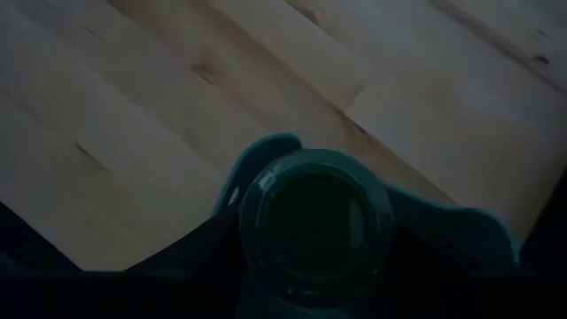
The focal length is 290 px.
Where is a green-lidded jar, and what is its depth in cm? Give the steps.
Position in the image: (317, 218)
Edge pixels: (240, 228), (393, 228)
Size in the image = 393 - 240 = 153 px
Actual size ~ 4.5 cm
Depth = focal length * actual size / size in the image = 290 * 4.5 / 153 = 8.5 cm
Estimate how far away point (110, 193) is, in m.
0.195
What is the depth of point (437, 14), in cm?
24.4
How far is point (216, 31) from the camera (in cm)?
22.2
